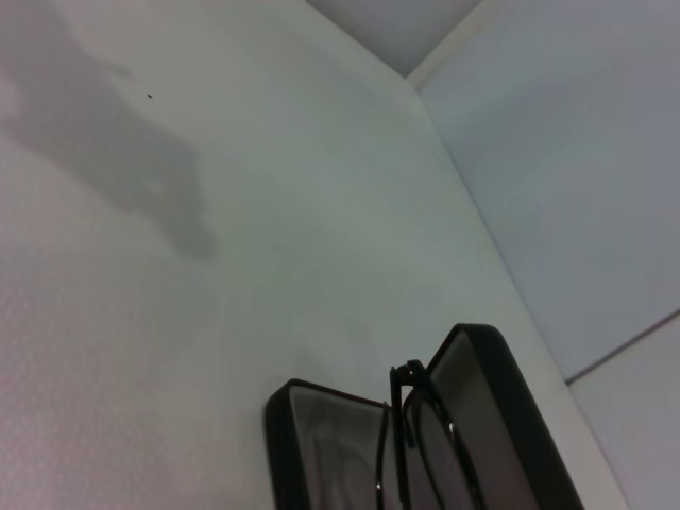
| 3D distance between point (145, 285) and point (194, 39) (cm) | 20 |
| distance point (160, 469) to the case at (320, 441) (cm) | 6 |
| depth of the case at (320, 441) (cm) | 22 |
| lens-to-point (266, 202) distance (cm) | 32 |
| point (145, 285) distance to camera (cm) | 23 |
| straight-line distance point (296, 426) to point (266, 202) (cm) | 13 |
